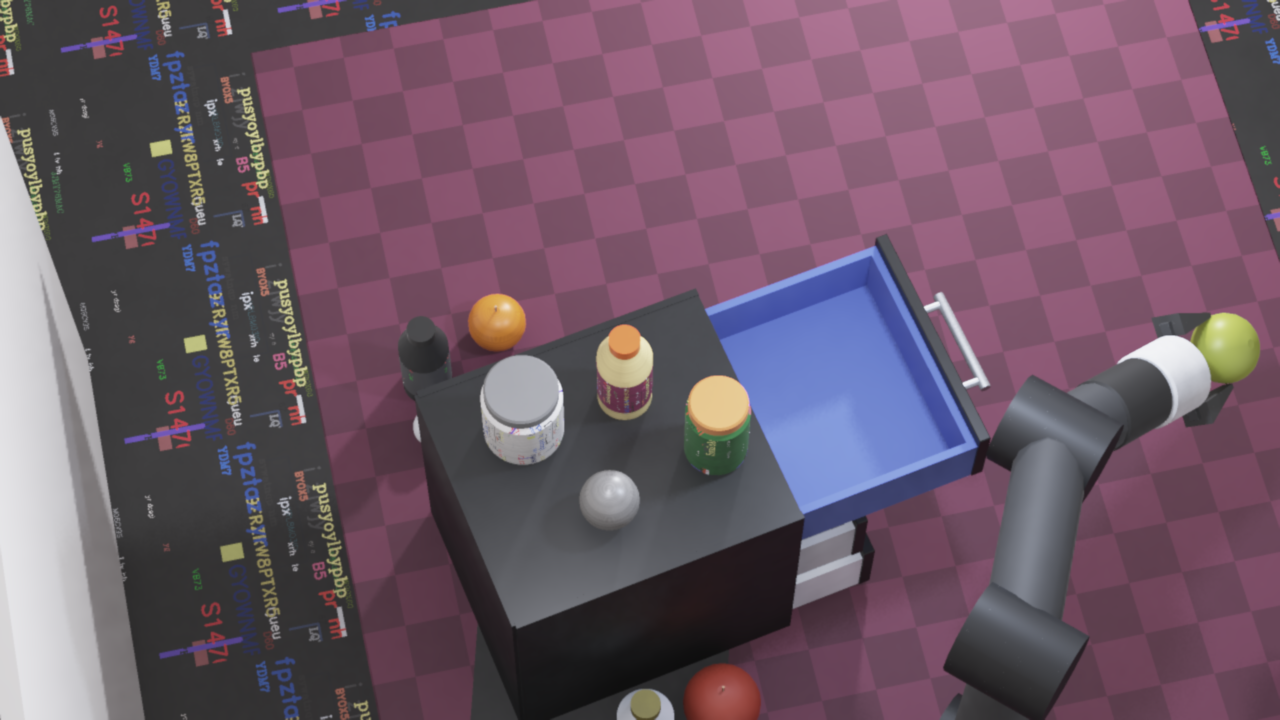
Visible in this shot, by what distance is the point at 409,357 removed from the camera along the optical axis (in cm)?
322.3

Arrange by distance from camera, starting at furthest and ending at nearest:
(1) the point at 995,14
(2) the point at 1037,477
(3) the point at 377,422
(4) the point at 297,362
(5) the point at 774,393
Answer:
(4) the point at 297,362, (1) the point at 995,14, (3) the point at 377,422, (5) the point at 774,393, (2) the point at 1037,477

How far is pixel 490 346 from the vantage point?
10.829ft

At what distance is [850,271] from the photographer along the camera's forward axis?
3104 mm

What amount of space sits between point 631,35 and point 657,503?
2.478 ft

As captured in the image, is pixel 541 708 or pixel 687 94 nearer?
pixel 541 708

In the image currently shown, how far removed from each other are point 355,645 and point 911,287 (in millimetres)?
1149

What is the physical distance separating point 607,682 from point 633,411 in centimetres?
31.7

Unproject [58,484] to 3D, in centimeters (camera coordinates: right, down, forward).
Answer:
(-62.9, 13.5, 335.1)

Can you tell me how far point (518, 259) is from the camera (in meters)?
3.382

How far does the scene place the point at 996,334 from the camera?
334.5 cm

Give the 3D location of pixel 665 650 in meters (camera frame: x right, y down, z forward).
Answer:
(0.026, 0.292, 3.110)

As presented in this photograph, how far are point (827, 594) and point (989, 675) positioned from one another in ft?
1.597

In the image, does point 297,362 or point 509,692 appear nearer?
point 509,692

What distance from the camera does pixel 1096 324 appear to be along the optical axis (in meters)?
3.351

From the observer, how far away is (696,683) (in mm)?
3104

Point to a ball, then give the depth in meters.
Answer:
(609, 500), 2.888 meters

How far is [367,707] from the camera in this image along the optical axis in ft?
12.736
